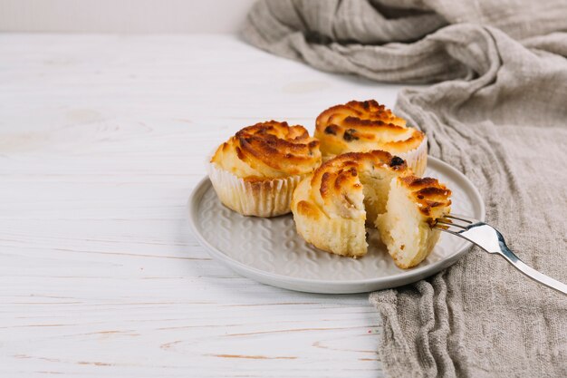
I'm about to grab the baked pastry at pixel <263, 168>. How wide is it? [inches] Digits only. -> 2.9
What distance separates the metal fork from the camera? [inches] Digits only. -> 23.2
